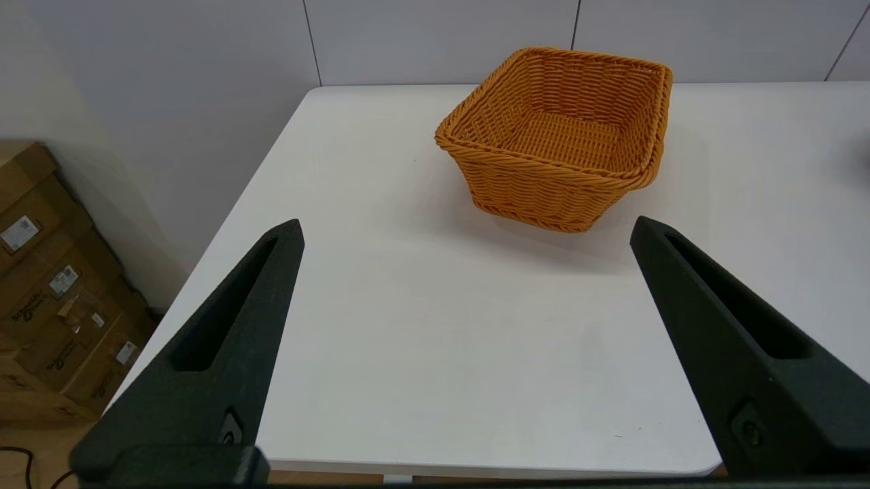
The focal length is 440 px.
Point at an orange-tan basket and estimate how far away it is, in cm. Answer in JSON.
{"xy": [551, 136], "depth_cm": 55.3}
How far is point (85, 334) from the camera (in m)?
0.865
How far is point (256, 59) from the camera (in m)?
0.636
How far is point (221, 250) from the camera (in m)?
0.415
